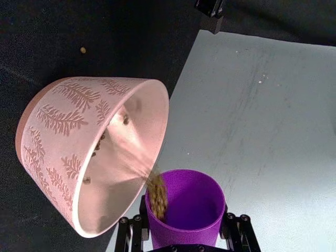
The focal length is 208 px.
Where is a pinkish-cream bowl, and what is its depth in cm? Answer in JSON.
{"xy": [63, 131], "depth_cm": 12.8}
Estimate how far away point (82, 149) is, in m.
0.118
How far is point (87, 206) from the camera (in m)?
0.179
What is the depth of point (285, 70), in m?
0.709
